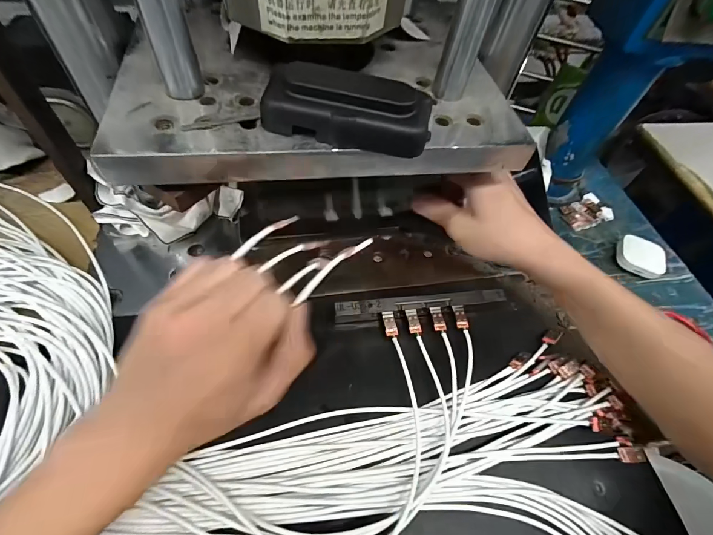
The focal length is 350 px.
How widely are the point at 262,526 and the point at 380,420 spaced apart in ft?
0.372

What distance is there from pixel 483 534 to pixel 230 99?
2.187 ft

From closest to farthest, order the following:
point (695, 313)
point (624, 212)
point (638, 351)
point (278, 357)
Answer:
point (278, 357) → point (638, 351) → point (695, 313) → point (624, 212)

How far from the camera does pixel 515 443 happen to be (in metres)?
0.295

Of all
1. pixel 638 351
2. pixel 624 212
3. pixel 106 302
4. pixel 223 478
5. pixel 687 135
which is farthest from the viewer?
pixel 687 135

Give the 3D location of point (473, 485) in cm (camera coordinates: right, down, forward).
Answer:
(9.2, 17.2, 27.7)

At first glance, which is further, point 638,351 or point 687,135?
point 687,135

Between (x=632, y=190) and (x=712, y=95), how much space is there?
326mm

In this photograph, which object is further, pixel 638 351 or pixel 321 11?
pixel 638 351

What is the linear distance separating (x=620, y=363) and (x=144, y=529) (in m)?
0.374

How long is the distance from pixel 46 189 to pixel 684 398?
680 millimetres

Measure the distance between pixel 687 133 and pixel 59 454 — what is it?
60.29 inches

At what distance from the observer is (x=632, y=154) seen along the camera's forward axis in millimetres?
1182

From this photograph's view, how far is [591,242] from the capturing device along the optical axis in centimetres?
43.9

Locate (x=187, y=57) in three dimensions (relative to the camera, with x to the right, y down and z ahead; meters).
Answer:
(-0.105, -0.130, 0.217)

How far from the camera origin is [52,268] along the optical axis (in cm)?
32.2

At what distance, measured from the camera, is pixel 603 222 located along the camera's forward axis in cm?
47.4

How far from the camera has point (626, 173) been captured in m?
1.226

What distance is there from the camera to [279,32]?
22.0cm

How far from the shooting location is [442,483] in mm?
267

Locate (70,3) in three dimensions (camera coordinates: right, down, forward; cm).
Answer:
(-19.0, -17.6, 23.3)

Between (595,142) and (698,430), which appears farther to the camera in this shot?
(595,142)

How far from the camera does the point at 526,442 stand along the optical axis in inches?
11.64
